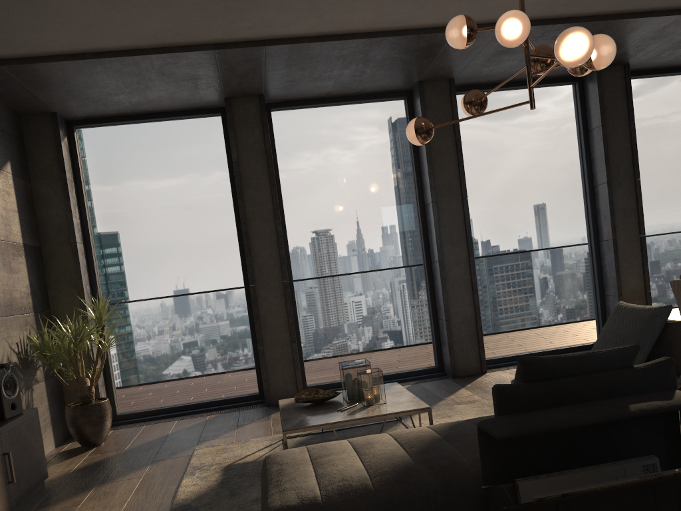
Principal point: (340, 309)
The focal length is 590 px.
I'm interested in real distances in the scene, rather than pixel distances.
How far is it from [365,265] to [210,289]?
5.29 feet

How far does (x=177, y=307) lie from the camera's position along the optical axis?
5.92 meters

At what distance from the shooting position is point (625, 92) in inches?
243

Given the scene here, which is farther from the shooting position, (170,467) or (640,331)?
(170,467)

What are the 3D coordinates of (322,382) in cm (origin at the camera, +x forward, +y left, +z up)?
(616, 18, -77)

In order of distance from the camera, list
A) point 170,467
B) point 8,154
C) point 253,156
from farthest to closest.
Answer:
point 253,156
point 8,154
point 170,467

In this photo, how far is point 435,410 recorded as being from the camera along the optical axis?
474cm

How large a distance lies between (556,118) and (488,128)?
779 mm

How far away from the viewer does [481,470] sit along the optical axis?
2314 millimetres

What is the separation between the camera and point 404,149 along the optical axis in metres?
6.16

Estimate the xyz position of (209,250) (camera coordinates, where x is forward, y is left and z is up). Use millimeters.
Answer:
(5943, 1322, 595)

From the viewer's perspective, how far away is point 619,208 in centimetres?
623

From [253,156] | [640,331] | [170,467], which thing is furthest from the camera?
[253,156]

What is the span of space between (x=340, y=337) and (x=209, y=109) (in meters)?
2.65

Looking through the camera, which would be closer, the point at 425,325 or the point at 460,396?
the point at 460,396

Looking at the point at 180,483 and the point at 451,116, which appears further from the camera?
the point at 451,116

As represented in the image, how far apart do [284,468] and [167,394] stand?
3.59 meters

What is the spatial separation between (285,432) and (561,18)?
3996 mm

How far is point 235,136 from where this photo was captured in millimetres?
5666

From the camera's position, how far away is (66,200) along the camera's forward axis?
17.9 feet

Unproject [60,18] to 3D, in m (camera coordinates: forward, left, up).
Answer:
(3.78, 1.80, 1.87)

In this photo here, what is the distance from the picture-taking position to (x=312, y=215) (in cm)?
607

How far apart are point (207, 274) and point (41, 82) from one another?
219cm
